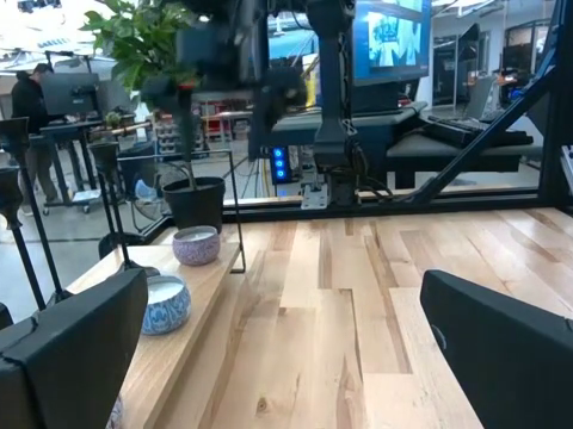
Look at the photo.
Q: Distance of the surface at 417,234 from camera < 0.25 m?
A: no
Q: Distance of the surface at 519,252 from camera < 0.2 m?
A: no
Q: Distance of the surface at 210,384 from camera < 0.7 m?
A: yes
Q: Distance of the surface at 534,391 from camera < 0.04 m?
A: no
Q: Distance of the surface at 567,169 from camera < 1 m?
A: yes
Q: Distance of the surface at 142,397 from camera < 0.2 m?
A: no
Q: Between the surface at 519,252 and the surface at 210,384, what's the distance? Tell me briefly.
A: Just about 0.431 m.
